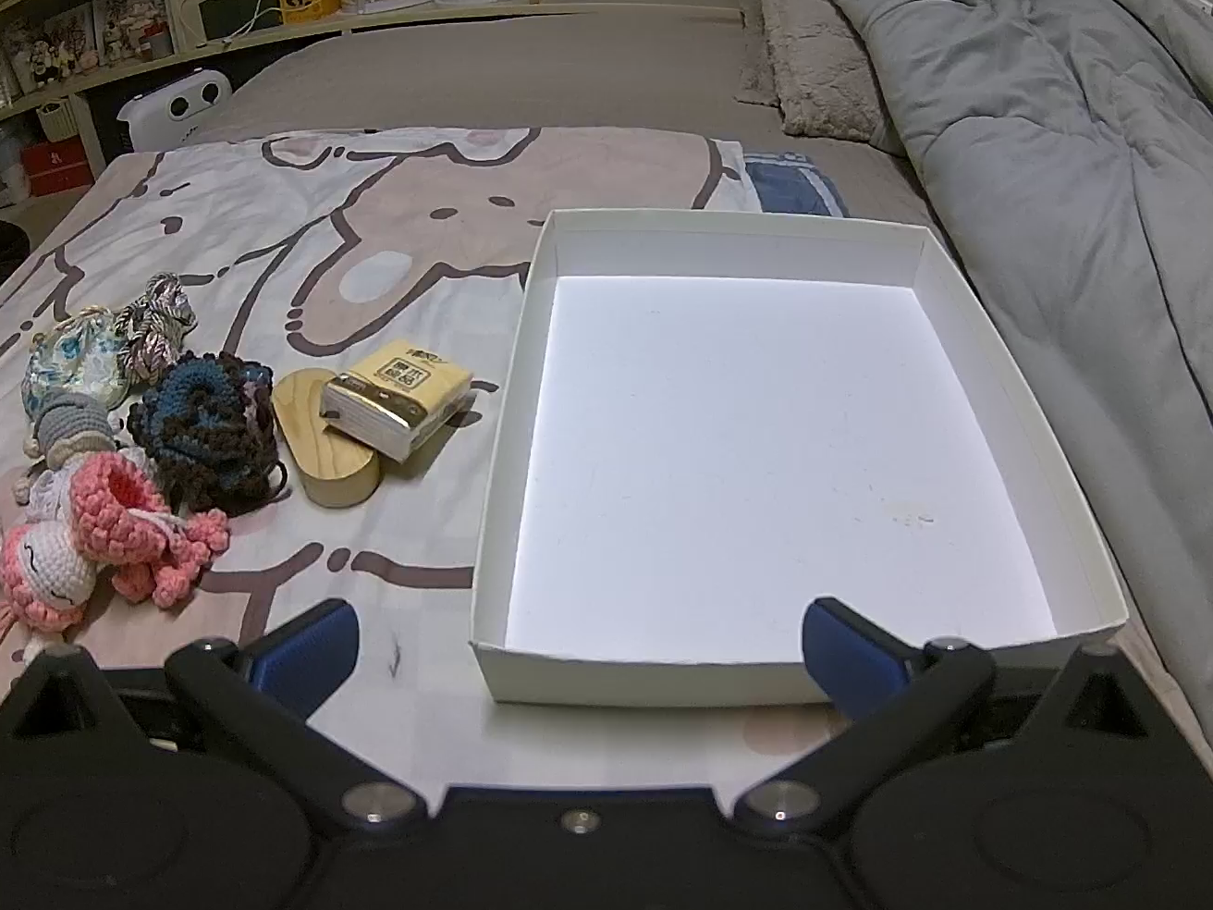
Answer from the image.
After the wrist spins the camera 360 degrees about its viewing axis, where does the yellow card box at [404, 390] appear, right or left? Left.
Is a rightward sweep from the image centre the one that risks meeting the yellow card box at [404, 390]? No.
